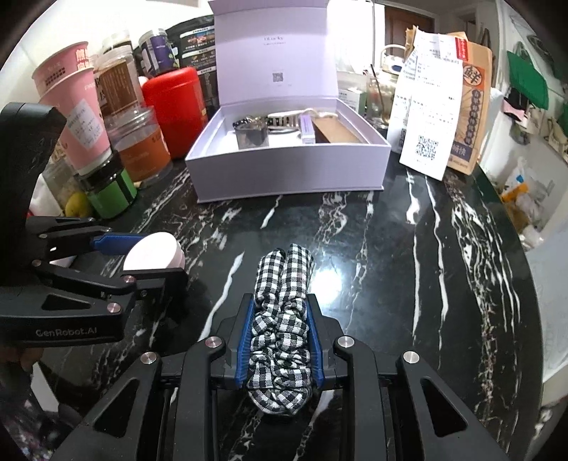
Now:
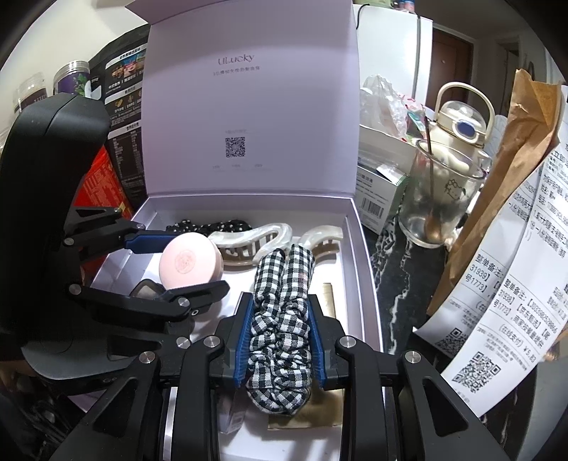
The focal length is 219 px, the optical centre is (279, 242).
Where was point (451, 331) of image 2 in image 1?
[400, 131]
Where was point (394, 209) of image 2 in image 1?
[361, 108]
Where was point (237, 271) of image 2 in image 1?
[283, 134]
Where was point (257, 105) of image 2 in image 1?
[287, 59]
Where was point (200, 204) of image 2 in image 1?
[256, 107]
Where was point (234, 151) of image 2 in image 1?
[276, 79]
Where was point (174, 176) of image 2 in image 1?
[240, 93]
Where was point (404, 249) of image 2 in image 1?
hidden
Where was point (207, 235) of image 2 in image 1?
[263, 120]
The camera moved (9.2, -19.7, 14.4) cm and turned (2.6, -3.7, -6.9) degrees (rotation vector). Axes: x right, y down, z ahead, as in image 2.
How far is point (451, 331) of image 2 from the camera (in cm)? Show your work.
Match in image 1: (400, 131)
Lens distortion: too large to triangulate
Depth ~ 11.3 cm
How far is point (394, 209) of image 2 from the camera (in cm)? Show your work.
Match in image 1: (361, 108)
Lens distortion: too large to triangulate
Depth ~ 22.7 cm
